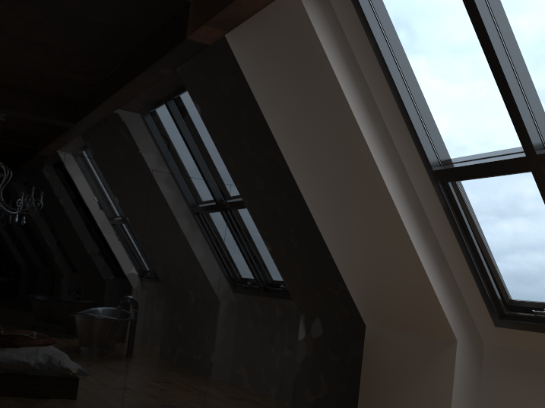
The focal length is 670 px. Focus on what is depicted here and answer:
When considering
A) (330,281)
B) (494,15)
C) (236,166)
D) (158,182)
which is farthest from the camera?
(330,281)

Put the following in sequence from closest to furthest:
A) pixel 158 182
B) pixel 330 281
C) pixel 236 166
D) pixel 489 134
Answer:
pixel 489 134 → pixel 158 182 → pixel 236 166 → pixel 330 281

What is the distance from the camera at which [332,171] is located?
516cm

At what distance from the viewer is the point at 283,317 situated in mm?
5525

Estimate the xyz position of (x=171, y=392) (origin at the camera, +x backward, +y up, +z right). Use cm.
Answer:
(-502, -143, -76)

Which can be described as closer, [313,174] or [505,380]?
[505,380]

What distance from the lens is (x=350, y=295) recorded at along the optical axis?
585 centimetres

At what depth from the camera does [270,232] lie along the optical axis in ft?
18.1

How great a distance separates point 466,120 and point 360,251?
1.54 m

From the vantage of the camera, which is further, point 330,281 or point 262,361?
point 330,281

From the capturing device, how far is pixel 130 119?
4998mm

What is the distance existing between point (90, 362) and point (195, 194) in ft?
4.88

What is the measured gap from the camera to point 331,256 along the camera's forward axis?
5.79m

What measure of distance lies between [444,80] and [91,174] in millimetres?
2492

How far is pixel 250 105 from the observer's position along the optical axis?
5499 millimetres

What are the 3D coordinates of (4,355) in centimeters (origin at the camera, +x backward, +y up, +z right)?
(-446, -103, -182)

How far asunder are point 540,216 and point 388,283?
1434 mm

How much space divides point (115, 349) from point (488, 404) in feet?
9.02

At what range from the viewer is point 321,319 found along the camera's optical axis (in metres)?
5.70

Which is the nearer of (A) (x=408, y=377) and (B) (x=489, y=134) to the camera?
(B) (x=489, y=134)

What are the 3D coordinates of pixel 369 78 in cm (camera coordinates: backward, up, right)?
(-467, 85, 65)

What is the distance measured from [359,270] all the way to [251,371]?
121 cm

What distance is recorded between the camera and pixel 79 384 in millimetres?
4686
